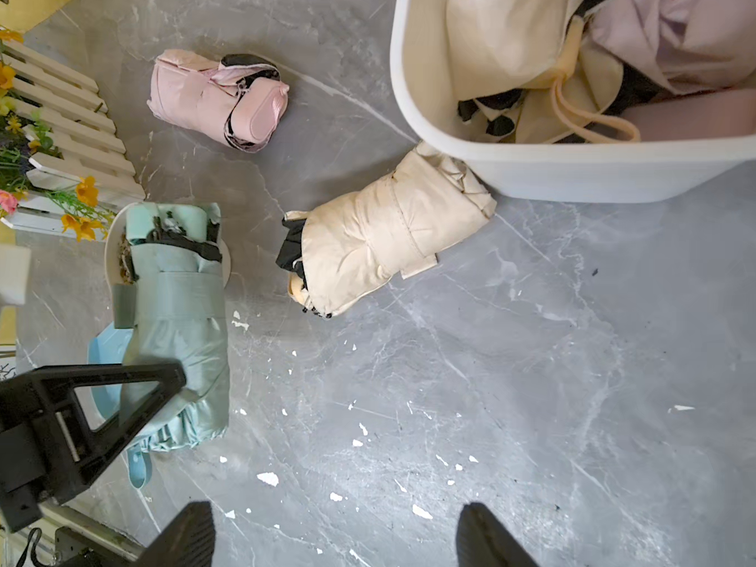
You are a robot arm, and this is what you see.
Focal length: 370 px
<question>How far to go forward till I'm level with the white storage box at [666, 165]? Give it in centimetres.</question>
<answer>7.3</answer>
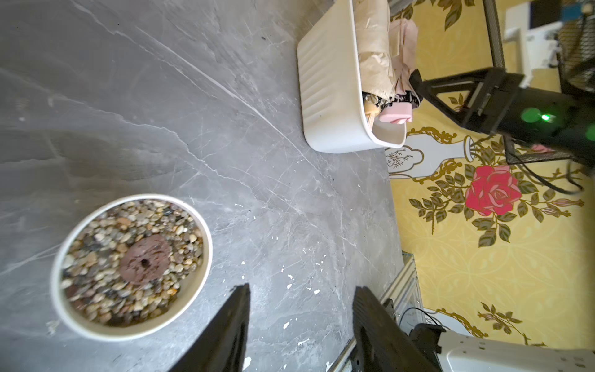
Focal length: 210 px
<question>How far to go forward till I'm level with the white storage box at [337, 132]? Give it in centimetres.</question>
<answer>26.4</answer>
